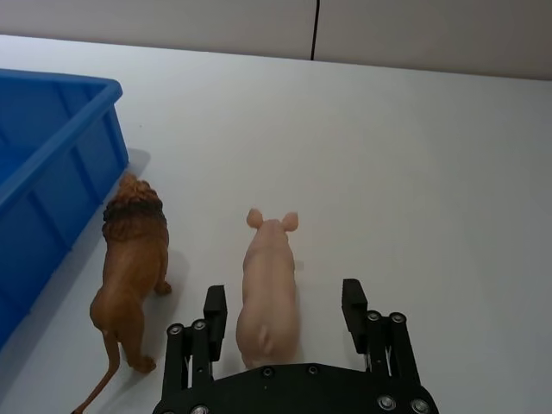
1. If I'm looking through this camera, how far away is the spot at pixel x=469, y=385, in cm? Just the number.
18.2
2. I need to know which of the spot at pixel x=33, y=124 and the spot at pixel x=213, y=337 is farther from the camera.
spot at pixel x=33, y=124
3. Which has the larger depth value, the spot at pixel x=366, y=51 or the spot at pixel x=50, y=171?
spot at pixel x=366, y=51
4. When you look at this picture and think about how far things are from the camera, which would you say is nearer, the spot at pixel x=127, y=294 or the spot at pixel x=455, y=141?
spot at pixel x=127, y=294
